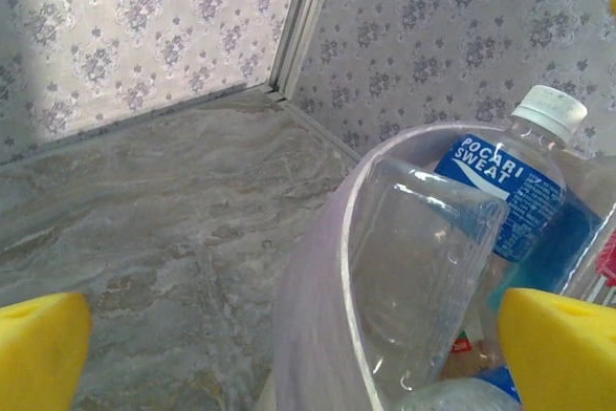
Relative to the gripper's current aim, how far over and up or down is the white cap? Answer: 5.2 in to the right, 0.2 in up.
Project the fingertip-to-white cap vector onto the approach axis: how long is it? Answer: 5.3 in.
